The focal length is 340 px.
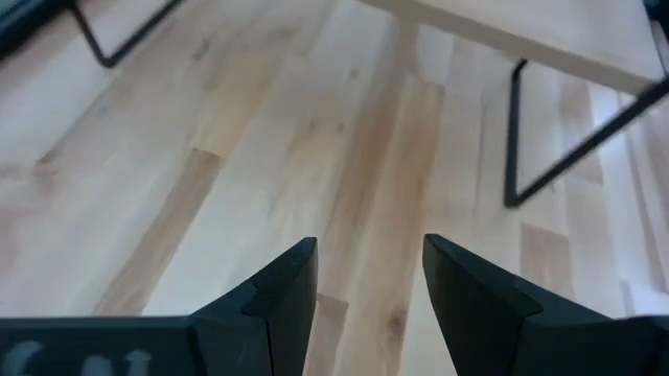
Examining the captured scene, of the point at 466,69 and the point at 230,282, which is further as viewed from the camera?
the point at 466,69

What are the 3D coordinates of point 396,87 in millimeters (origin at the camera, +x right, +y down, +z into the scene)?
(63, -113, 365)

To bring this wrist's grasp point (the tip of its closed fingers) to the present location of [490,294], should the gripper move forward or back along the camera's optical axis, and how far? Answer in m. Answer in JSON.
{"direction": "back", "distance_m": 0.043}

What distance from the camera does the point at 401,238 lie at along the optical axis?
0.902ft

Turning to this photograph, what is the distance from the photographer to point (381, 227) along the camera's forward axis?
0.28 m

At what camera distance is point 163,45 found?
0.34 m

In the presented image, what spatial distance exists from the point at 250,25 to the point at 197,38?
60mm

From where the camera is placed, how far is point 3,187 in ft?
0.80

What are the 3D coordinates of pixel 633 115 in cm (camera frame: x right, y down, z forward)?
(17.5, -4.5, 19.7)

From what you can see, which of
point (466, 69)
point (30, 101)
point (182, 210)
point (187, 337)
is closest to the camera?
point (187, 337)

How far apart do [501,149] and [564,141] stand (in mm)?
84

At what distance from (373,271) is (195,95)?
0.23m

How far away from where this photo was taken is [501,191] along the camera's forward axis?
31.6cm

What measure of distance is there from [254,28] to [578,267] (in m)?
0.40

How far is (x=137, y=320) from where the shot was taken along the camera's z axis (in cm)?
3.6

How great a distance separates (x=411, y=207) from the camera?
292mm

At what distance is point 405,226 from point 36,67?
356 mm

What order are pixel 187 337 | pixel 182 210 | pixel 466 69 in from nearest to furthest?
pixel 187 337
pixel 182 210
pixel 466 69

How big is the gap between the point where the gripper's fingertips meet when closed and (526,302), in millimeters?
53

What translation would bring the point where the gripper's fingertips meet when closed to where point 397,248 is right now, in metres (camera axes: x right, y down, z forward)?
(0.038, 0.026, 0.161)

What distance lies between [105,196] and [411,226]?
0.786 ft

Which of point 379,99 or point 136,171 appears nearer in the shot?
point 136,171

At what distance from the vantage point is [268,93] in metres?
0.33

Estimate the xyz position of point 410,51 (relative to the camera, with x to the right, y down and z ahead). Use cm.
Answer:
(8.6, -16.6, 39.9)

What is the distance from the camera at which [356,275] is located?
254 millimetres

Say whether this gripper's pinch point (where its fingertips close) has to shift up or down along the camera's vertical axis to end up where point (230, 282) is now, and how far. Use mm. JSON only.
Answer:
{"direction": "down", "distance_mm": 45}

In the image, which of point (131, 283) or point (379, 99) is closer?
point (131, 283)
